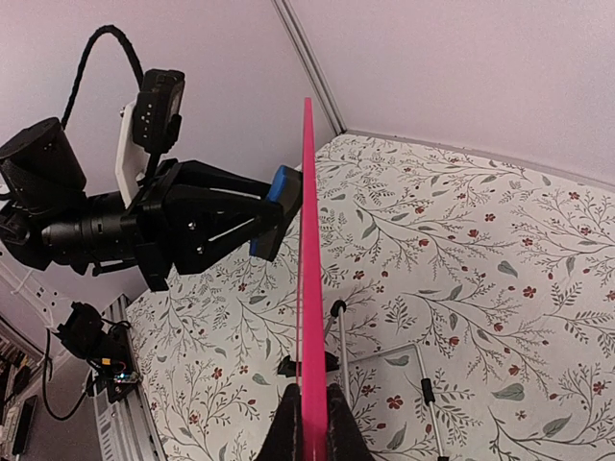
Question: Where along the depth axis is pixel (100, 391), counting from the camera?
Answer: 19.0 inches

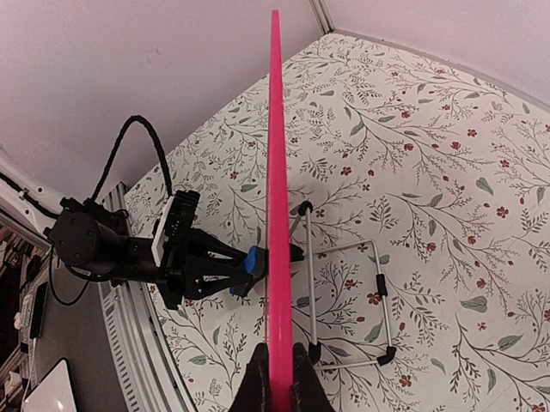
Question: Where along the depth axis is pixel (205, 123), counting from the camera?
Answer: 26.9 inches

